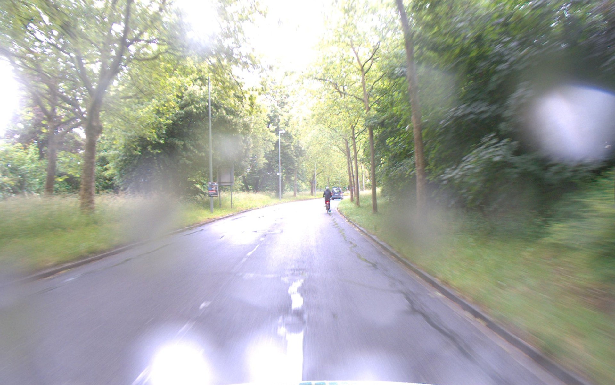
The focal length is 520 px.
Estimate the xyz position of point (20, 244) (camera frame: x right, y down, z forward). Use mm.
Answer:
(-7666, 1383, 13548)

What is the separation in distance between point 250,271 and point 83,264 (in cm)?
401

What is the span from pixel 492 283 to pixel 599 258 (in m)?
1.73

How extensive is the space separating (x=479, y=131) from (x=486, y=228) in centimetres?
404

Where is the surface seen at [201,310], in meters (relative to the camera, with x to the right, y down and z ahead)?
(-1.45, 1.51, 6.76)

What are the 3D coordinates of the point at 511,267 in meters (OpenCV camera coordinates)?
(3.18, 1.19, 8.27)

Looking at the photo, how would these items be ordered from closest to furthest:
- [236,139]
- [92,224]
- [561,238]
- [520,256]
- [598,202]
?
1. [598,202]
2. [561,238]
3. [520,256]
4. [92,224]
5. [236,139]

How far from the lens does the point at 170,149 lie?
1561 inches

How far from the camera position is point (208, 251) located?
13.9 meters

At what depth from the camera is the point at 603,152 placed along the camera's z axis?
469 inches

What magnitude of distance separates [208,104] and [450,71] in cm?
2433

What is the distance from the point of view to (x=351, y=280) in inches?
359

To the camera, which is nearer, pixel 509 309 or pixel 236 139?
pixel 509 309

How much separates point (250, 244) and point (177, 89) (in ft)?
62.3

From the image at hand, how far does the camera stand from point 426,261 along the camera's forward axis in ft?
32.9

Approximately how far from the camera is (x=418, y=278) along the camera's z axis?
929 centimetres

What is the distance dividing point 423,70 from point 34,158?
37940 mm

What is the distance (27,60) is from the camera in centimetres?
2039

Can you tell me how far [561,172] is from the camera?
1116 cm

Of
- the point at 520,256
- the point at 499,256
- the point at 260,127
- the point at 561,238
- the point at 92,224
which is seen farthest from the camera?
the point at 260,127

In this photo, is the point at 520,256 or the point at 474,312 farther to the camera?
the point at 520,256

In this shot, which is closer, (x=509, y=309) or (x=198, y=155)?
(x=509, y=309)

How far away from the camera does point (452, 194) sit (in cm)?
1907
